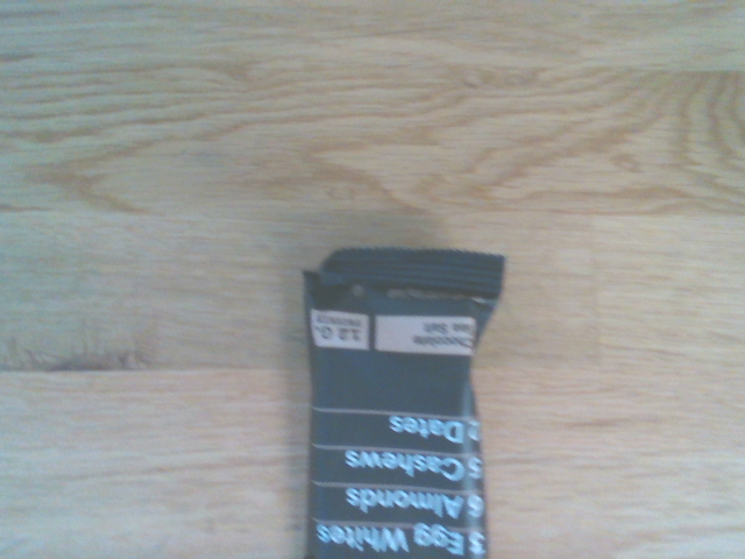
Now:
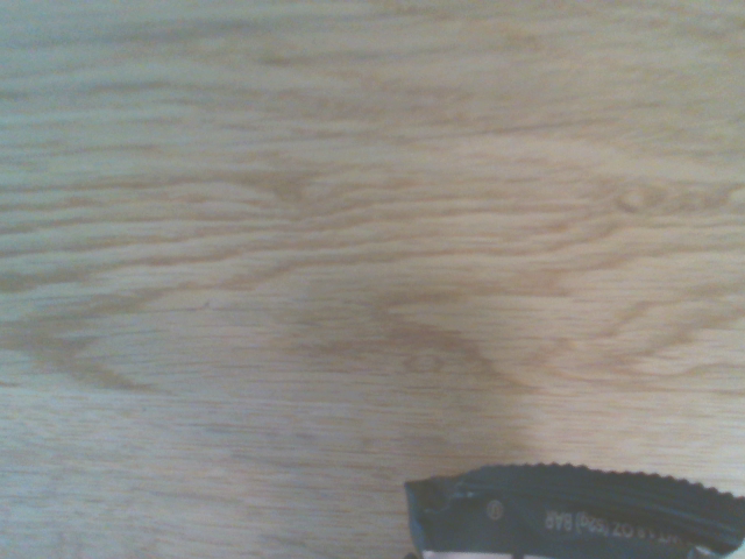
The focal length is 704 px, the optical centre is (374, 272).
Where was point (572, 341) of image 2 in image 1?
[438, 175]
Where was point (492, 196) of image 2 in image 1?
[380, 76]
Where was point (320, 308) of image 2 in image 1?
[266, 154]
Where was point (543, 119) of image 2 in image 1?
[409, 25]
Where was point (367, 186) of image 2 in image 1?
[295, 70]
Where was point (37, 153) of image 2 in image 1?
[66, 47]
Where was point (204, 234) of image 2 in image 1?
[183, 103]
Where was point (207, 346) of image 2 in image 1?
[187, 182]
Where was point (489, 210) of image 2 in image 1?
[378, 85]
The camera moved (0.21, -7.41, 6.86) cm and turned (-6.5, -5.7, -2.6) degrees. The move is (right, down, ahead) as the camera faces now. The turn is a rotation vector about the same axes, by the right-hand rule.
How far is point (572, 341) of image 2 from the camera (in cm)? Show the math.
Match in image 1: (438, 175)
Lens distortion: small
With the camera's turn undone = (438, 175) rotated by (6.5, 5.7, 2.6) degrees = (518, 95)
Disparity in y = 95 - 341 = -246 px
Pixels from centre = 95 - 272 = -177 px
Depth = (focal length · move down - pixels from centre · move ahead) / disparity = (704 · (-7.41) - (-177) · 6.86) / (-246) = (-5216.64 - (-1214.22)) / (-246) = -4002.42 / (-246) = 16.3 cm
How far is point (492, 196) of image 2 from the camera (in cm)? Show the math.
Match in image 1: (380, 76)
Lens distortion: small
With the camera's turn undone = (380, 76) rotated by (6.5, 5.7, 2.6) degrees = (463, -13)
Disparity in y = -13 - 196 = -209 px
Pixels from centre = -13 - 272 = -285 px
Depth = (focal length · move down - pixels from centre · move ahead) / disparity = (704 · (-7.41) - (-285) · 6.86) / (-209) = (-5216.64 - (-1955.1)) / (-209) = -3261.54 / (-209) = 15.6 cm
